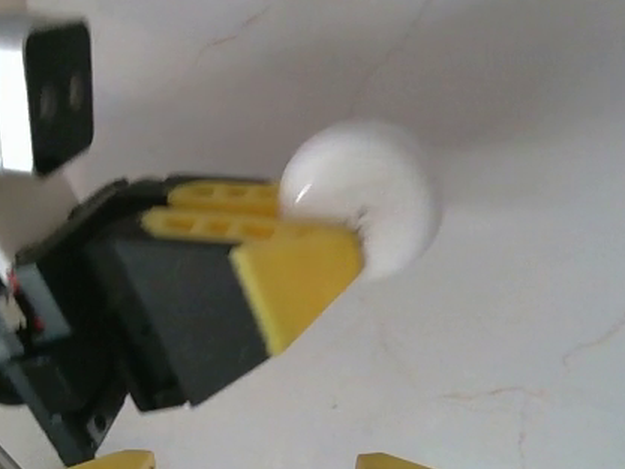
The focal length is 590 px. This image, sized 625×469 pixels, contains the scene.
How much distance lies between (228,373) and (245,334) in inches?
0.60

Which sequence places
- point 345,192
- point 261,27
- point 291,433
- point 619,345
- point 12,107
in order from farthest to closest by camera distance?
point 261,27 → point 291,433 → point 619,345 → point 345,192 → point 12,107

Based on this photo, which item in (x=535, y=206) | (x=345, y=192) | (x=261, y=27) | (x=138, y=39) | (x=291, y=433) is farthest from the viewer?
(x=138, y=39)

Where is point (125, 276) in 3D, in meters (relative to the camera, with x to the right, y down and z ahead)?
(-0.054, 0.012, 0.166)

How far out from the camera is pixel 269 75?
365 mm

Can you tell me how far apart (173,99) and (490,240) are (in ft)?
0.918

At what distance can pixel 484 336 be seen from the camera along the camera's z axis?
0.251m

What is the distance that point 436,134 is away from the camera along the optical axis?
0.277 m

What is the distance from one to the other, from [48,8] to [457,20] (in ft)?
1.811

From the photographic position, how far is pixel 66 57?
0.534ft

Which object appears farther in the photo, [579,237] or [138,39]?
[138,39]

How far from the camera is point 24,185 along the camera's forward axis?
0.605 feet

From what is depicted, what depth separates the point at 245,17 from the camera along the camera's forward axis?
38.8cm

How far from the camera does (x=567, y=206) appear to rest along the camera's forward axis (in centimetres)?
23.4

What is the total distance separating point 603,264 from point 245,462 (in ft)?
0.755

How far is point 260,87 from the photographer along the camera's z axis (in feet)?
1.213

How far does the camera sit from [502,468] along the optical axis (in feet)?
0.788

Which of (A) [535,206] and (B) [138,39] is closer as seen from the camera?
(A) [535,206]

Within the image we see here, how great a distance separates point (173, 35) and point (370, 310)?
0.922 ft

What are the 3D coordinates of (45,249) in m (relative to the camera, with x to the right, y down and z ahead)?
(-0.076, 0.004, 0.160)

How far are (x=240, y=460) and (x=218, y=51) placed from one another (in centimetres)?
27.0

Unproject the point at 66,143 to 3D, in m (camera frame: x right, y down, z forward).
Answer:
(-0.071, -0.026, 0.164)

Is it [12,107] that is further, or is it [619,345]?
[619,345]
